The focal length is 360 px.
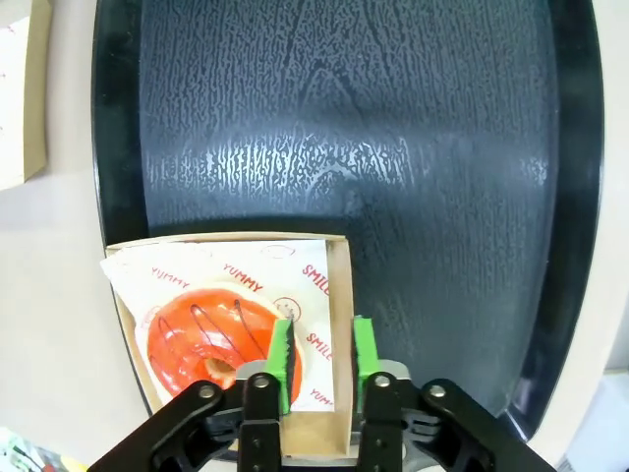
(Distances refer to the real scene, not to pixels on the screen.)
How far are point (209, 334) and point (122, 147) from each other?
4.62 inches

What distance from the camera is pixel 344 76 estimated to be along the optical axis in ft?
0.569

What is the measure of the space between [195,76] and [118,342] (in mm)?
197

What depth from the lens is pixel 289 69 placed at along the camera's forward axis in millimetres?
174

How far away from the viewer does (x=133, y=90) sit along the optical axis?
17.7 centimetres

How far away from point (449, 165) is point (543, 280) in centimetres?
10.1

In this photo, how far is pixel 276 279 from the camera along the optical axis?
17.5cm

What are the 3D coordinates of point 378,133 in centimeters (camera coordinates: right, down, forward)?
(3.4, -5.9, 18.1)

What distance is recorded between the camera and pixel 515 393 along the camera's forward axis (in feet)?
0.730

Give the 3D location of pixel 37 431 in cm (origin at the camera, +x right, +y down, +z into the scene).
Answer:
(-33.3, 22.4, 28.9)

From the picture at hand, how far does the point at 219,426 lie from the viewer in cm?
9.0

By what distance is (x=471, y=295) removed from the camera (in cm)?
20.4

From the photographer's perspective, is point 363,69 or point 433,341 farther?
point 433,341

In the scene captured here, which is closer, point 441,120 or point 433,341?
point 441,120

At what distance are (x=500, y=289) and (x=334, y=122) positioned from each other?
0.142 m

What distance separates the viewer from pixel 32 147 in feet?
0.595
